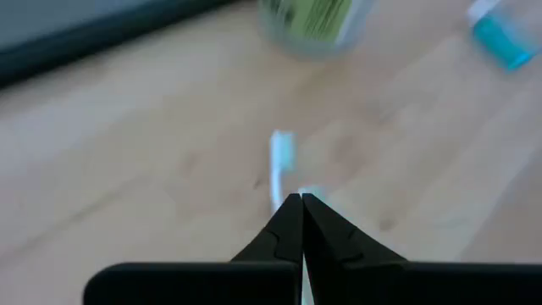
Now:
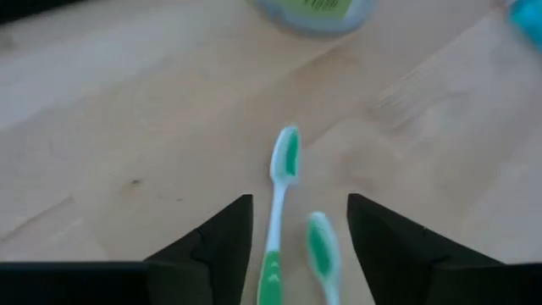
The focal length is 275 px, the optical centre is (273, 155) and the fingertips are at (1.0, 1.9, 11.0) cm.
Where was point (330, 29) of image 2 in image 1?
[325, 52]
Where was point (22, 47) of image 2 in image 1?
[112, 73]
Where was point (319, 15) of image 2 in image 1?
[316, 42]
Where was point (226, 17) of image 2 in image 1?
[247, 46]
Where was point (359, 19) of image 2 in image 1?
[347, 43]
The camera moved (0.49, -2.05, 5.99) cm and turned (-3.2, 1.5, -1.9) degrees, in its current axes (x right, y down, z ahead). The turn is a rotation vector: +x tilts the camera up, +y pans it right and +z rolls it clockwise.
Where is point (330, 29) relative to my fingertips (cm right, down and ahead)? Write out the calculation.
Match in image 1: (325, 52)
Lens distortion: small
Without the rotation = (325, 52) rotated by (3.2, -1.5, 1.9) degrees = (322, 36)
Shift in x = 322 - 330 = -8 px, too small to triangulate
Estimated depth ≈ 19.9 cm
Right of the camera = (x - centre x) * depth / focal length = (330 - 273) * 19.9 / 275 = 4.1 cm
Down from the camera = (y - centre y) * depth / focal length = (29 - 155) * 19.9 / 275 = -9.1 cm
Offset = (right, down, depth) - fingertips = (4.1, -9.1, 19.9) - (1.0, 1.9, 11.0) = (3.1, -11.0, 8.9) cm
Would the fingertips close on that exact spot? no
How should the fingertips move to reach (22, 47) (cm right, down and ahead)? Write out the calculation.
Match in image 1: (112, 73)
Lens distortion: small
Without the rotation = (112, 73) rotated by (3.2, -1.5, 1.9) degrees = (102, 49)
Shift in x = 102 - 22 = 80 px
Pixels from centre = 102 - 273 = -171 px
Depth = (focal length * move right - pixels from centre * move ahead) / shift = (275 * 0.49 - (-171) * 5.99) / 80 = (134.75 - (-1024.29)) / 80 = 1159.04 / 80 = 14.5 cm
Right of the camera ≈ -13.4 cm
Down from the camera ≈ -5.7 cm
Offset = (right, down, depth) - fingertips = (-13.4, -5.7, 14.5) - (1.0, 1.9, 11.0) = (-14.4, -7.6, 3.5) cm
Would the fingertips close on that exact spot? no
